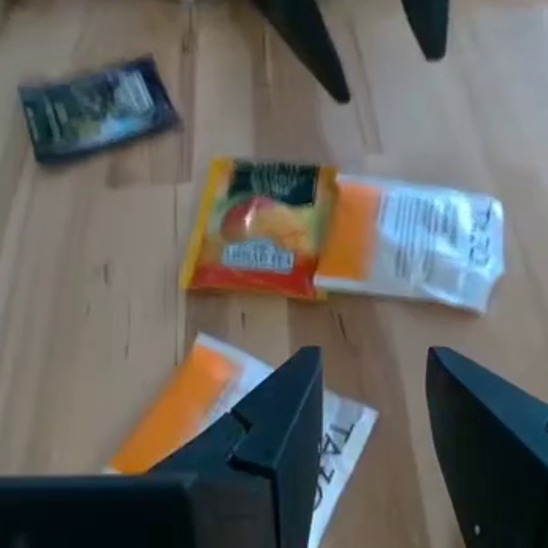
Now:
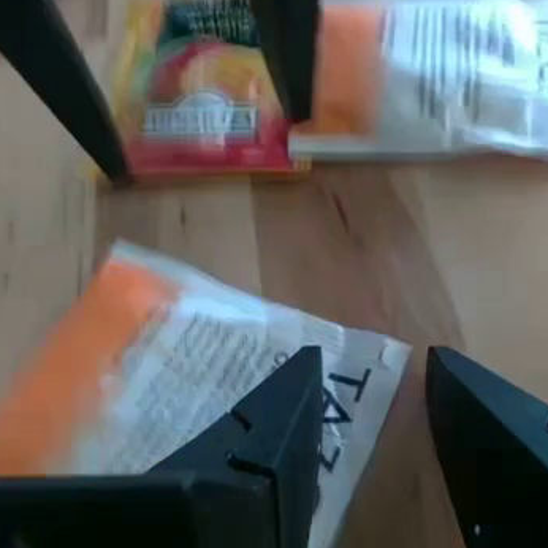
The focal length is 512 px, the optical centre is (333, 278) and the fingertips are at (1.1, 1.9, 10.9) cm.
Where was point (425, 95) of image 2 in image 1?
[400, 259]
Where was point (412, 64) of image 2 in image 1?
[394, 236]
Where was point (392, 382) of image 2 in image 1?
[365, 434]
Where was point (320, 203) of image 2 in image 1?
[330, 320]
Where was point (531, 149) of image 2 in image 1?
[459, 304]
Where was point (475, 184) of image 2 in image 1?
[425, 320]
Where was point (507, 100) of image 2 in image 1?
[449, 269]
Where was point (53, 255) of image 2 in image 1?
[158, 337]
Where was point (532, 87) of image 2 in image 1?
[465, 262]
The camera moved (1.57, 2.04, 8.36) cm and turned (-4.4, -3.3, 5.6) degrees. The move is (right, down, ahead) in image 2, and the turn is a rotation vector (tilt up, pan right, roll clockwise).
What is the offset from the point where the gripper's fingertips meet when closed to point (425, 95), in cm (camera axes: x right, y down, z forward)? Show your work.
In image 1: (400, 259)
Lens distortion: small
Without the rotation = (400, 259) rotated by (4.4, 3.3, -5.6) degrees = (427, 211)
Disparity in y = 211 − 95 = 116 px
Pixels from centre = 211 − 278 = -67 px
Depth = (focal length × move down − pixels from centre × move ahead) ÷ disparity = (512 × 2.04 − (-67) × 8.36) ÷ 116 = (1044.48 − (-560.12)) ÷ 116 = 1604.6 ÷ 116 = 13.8 cm
Right of the camera = (x − centre x) × depth ÷ focal length = (425 − 333) × 13.8 ÷ 512 = 2.5 cm
Down from the camera = (y − centre y) × depth ÷ focal length = (95 − 278) × 13.8 ÷ 512 = -4.9 cm
Offset = (right, down, depth) − fingertips = (2.5, -4.9, 13.8) − (1.1, 1.9, 10.9) = (1.4, -6.8, 2.9) cm
If I closed now, would that point be between the fingertips? no
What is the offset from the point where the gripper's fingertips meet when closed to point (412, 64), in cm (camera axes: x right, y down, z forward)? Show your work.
In image 1: (394, 236)
Lens distortion: small
Without the rotation = (394, 236) rotated by (4.4, 3.3, -5.6) degrees = (418, 188)
Disparity in y = 188 − 64 = 124 px
Pixels from centre = 188 − 278 = -90 px
Depth = (focal length × move down − pixels from centre × move ahead) ÷ disparity = (512 × 2.04 − (-90) × 8.36) ÷ 124 = (1044.48 − (-752.4)) ÷ 124 = 1796.88 ÷ 124 = 14.5 cm
Right of the camera = (x − centre x) × depth ÷ focal length = (412 − 333) × 14.5 ÷ 512 = 2.2 cm
Down from the camera = (y − centre y) × depth ÷ focal length = (64 − 278) × 14.5 ÷ 512 = -6.1 cm
Offset = (right, down, depth) − fingertips = (2.2, -6.1, 14.5) − (1.1, 1.9, 10.9) = (1.1, -8.0, 3.6) cm
If I closed now, would that point be between the fingertips? no
